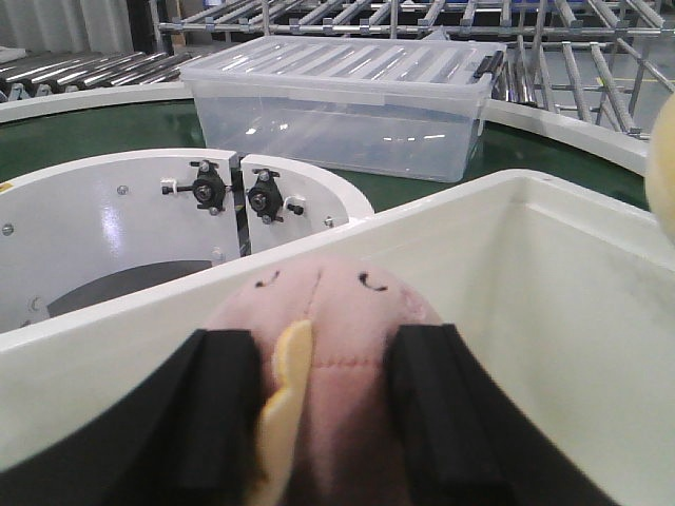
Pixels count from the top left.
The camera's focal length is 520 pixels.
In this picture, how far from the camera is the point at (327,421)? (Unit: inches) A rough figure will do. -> about 4 inches
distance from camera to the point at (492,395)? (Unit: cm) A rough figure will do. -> about 9 centimetres
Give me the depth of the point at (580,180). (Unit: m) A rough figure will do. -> about 0.89 metres
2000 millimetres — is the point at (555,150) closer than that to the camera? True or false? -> true
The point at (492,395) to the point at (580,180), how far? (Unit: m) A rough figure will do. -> about 0.90 metres
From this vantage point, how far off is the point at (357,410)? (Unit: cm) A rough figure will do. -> about 11 centimetres
